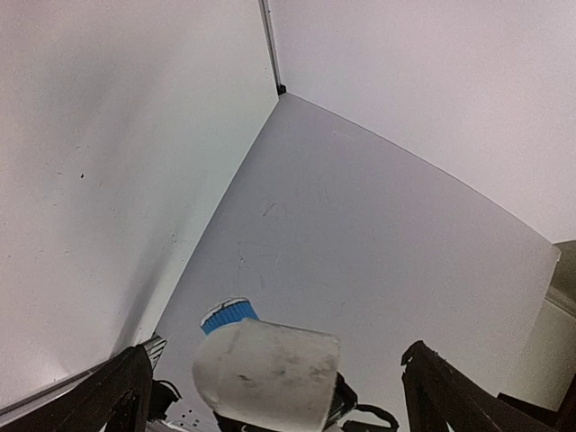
Pixel (472,309) is how far from the camera, in centimetres? Just the number.
=> 68.6
Of pixel (320,130) and pixel (116,225), which one is farther from the camera?
=> pixel (320,130)
Estimate the camera's range to pixel (51,258). Answer in centimetres. Just the number.
=> 27.6
How far is pixel (514,215) from where the picture was taken, in centimetres? Just the number.
=> 69.9
Determine the distance from pixel (514,215) to pixel (320,130). Answer in centimetres. Just the number.
=> 60.8
distance camera pixel (175,359)
Answer in centimetres. Just the number.
=> 71.6
Find the distance between pixel (472,309) and pixel (116,225). Answer in centimetres. Just the number.
=> 83.8
What's the z-distance of pixel (202,260) from the camera, in centimetres? Just the number.
=> 74.0
